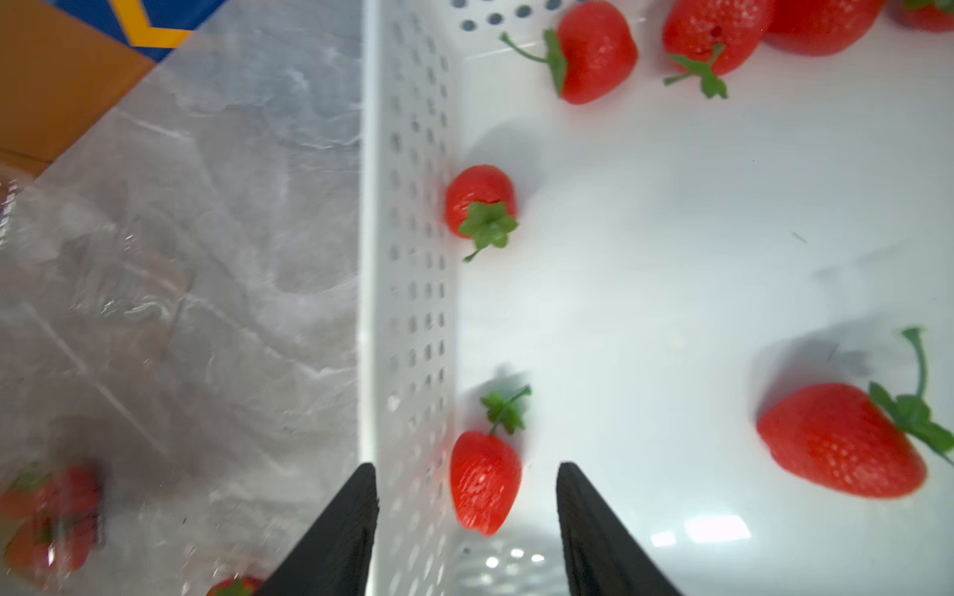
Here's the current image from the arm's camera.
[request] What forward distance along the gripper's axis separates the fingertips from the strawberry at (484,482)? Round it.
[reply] 5 centimeters
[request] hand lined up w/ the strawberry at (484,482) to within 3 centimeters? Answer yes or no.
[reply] no
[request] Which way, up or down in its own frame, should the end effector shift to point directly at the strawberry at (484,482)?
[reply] down
